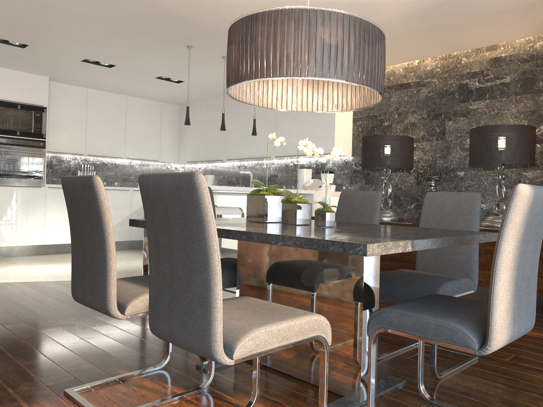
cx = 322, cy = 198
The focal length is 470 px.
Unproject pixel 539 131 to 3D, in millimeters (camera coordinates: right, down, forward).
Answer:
(2113, -662, 4557)

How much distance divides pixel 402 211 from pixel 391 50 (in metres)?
1.85

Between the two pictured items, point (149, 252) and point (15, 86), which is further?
point (15, 86)

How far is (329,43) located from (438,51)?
10.8ft

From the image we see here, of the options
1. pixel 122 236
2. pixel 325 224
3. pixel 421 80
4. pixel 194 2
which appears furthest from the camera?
pixel 122 236

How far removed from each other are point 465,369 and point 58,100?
6.78 meters

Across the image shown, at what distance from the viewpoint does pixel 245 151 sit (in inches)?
277

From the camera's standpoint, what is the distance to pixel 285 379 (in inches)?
90.9

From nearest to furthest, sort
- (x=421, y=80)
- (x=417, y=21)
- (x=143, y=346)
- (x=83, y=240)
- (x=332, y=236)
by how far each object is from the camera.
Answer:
(x=332, y=236) < (x=83, y=240) < (x=143, y=346) < (x=417, y=21) < (x=421, y=80)

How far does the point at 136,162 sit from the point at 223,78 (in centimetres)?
276

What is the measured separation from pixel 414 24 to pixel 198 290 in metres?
3.58

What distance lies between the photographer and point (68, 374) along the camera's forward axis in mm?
2291

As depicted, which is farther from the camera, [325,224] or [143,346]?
[143,346]

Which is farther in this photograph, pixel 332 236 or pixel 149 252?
pixel 332 236

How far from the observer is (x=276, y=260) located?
7.91 ft

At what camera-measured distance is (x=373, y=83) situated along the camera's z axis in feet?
7.09

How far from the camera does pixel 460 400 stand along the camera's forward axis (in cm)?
212

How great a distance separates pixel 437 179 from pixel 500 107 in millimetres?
967

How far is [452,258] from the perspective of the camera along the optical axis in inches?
108

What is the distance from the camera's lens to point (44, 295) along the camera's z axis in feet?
13.2

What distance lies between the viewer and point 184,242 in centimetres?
141

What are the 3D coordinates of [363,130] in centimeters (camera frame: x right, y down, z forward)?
(52, -88, 600)

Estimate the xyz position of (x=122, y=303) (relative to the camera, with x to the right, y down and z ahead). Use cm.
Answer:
(-81, 43, 189)
